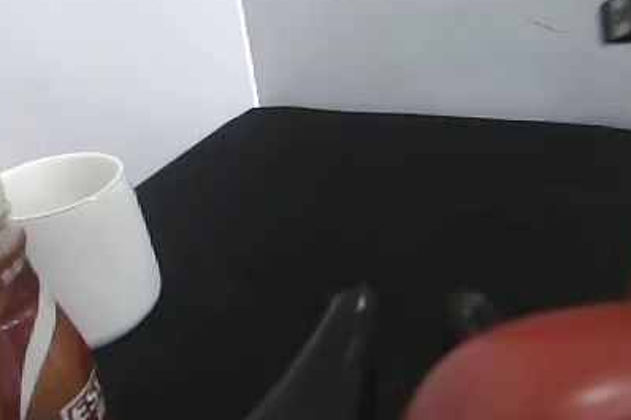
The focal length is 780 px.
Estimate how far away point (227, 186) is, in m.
0.619
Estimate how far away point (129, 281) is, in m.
0.450
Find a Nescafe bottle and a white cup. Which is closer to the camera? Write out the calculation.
Nescafe bottle: pixel (3, 397), depth ≈ 29.0 cm
White cup: pixel (83, 238), depth ≈ 42.3 cm
Compare the depths: 29.0 < 42.3
Closer: Nescafe bottle
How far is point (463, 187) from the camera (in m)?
0.583
